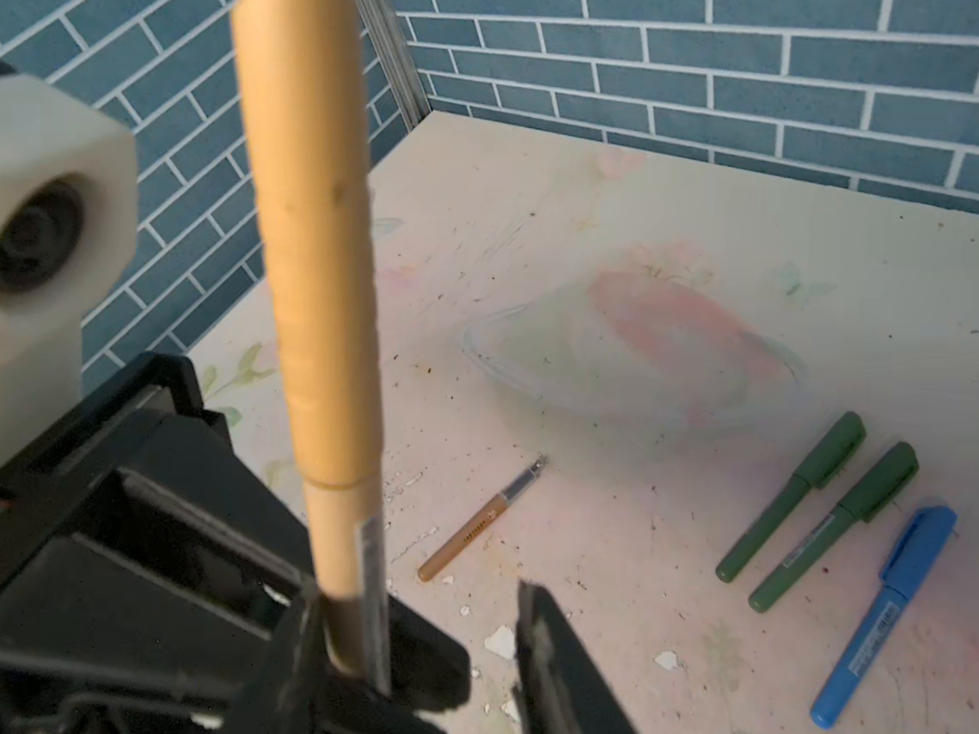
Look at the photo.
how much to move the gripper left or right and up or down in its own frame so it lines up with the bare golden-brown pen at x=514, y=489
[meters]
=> right: 0.08; down: 0.24
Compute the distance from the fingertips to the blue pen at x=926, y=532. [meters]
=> 0.39
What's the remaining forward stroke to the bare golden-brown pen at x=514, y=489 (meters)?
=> 0.27
